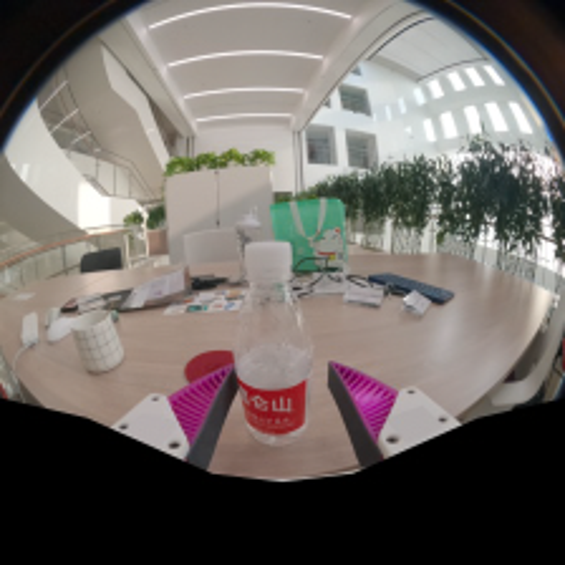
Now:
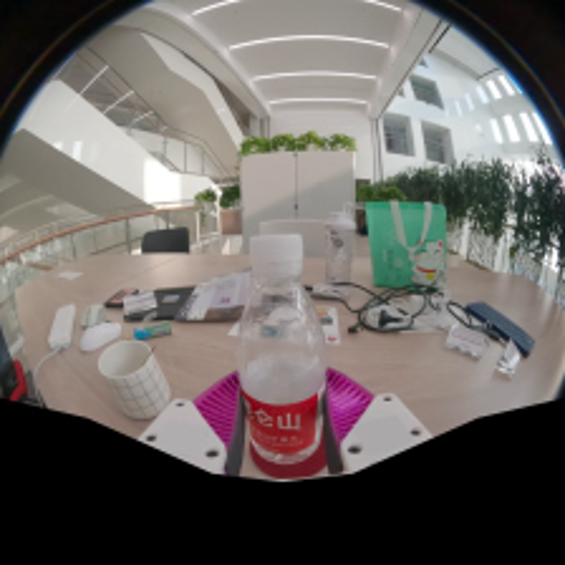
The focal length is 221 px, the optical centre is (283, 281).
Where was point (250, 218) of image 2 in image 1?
[176, 236]
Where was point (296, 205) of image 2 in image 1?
[218, 221]
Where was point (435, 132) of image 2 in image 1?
[359, 139]
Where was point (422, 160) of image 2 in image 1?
[343, 167]
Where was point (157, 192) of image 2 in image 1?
[89, 217]
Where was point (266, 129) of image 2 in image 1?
[190, 149]
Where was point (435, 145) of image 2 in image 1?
[359, 152]
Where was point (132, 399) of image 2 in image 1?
[96, 348]
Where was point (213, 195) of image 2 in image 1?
[140, 217]
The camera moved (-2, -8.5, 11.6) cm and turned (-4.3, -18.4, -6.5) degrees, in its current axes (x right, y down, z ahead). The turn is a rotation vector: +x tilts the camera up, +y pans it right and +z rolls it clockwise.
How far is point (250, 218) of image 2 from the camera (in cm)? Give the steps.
Same point in image 1: (176, 236)
Lens distortion: too large to triangulate
Depth by eye ≈ 286.0 cm
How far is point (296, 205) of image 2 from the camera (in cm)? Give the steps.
Same point in image 1: (218, 221)
Lens distortion: small
Without the rotation = (218, 221) rotated by (4.3, 18.4, 6.5) degrees = (298, 202)
Disparity in y = 202 - 205 = -3 px, too small to triangulate
Depth by eye ≈ 271.9 cm
